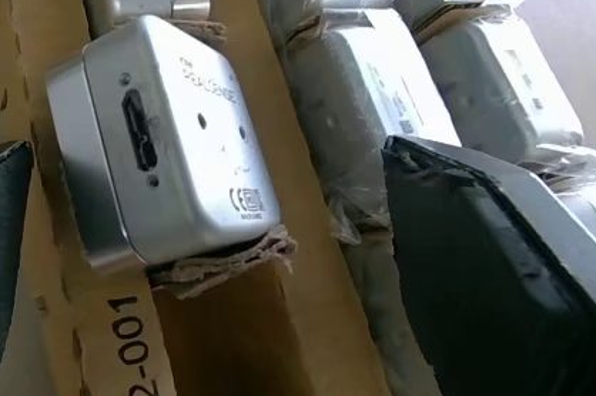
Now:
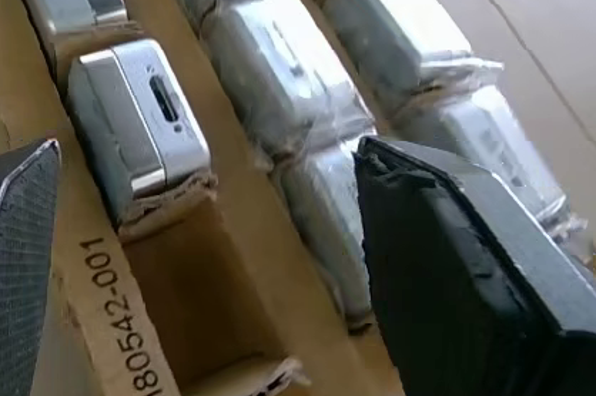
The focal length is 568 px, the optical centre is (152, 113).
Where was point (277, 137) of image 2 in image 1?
[370, 202]
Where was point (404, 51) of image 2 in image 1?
[516, 124]
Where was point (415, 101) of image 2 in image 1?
hidden
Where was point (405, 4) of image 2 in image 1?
[520, 69]
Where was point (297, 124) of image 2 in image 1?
hidden
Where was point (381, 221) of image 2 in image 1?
on the gripper
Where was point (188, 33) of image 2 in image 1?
[269, 50]
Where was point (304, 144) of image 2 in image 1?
hidden
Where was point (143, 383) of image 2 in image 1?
out of view
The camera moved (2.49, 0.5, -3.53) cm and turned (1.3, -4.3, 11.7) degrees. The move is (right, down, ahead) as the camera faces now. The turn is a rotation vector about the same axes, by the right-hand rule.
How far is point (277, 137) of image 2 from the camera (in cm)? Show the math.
In image 1: (370, 202)
Lens distortion: small
With the camera's turn undone = (370, 202) rotated by (-1.3, 4.3, -11.7) degrees = (437, 166)
Parallax in x = 437 - 277 = 160 px
Pixels from centre = 437 - 152 = 285 px
Depth = (focal length * move right - pixels from centre * move ahead) / parallax = (568 * 2.49 - 285 * (-3.53)) / 160 = (1414.32 - (-1006.05)) / 160 = 2420.37 / 160 = 15.1 cm
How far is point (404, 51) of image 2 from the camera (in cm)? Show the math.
In image 1: (516, 124)
Lens distortion: small
With the camera's turn undone = (516, 124) rotated by (-1.3, 4.3, -11.7) degrees = (574, 55)
Parallax in x = 574 - 404 = 170 px
Pixels from centre = 574 - 152 = 422 px
Depth = (focal length * move right - pixels from centre * move ahead) / parallax = (568 * 2.49 - 422 * (-3.53)) / 170 = (1414.32 - (-1489.66)) / 170 = 2903.98 / 170 = 17.1 cm
